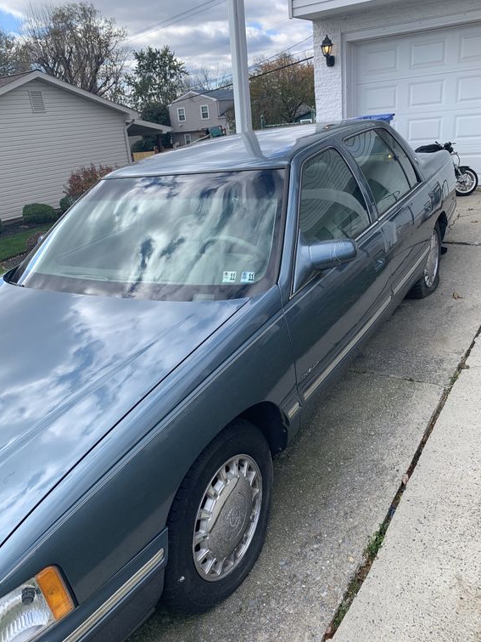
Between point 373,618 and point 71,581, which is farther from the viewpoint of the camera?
point 373,618

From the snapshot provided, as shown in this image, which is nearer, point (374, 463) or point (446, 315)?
point (374, 463)

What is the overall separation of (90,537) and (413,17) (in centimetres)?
934

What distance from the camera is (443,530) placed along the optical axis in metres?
2.39

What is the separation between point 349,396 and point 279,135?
178 centimetres

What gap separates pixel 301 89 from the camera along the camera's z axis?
4608 cm

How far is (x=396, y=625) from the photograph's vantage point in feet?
6.54

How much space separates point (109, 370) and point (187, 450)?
424 mm

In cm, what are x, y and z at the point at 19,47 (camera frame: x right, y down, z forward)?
(-1564, -1939, 3855)

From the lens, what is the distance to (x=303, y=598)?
216 centimetres

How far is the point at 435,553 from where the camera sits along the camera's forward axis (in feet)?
7.48

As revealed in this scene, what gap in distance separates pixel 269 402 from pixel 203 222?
1.02 metres

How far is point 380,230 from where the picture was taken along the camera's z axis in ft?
11.1

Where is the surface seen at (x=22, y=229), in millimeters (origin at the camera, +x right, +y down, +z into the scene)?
(-6541, -2736, 16245)

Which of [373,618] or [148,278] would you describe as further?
[148,278]

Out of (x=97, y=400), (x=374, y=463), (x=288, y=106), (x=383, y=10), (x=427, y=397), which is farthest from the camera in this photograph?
(x=288, y=106)

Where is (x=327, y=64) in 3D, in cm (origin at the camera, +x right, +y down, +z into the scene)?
(149, -441, 942)

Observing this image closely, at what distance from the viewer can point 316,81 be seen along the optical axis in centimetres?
979

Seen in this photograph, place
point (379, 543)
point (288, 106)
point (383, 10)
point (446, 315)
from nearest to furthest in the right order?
point (379, 543) < point (446, 315) < point (383, 10) < point (288, 106)

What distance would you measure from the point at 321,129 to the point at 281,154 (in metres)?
0.83

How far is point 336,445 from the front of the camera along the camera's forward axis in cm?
306

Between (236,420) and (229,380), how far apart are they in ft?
0.71

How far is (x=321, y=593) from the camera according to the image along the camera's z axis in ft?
7.12
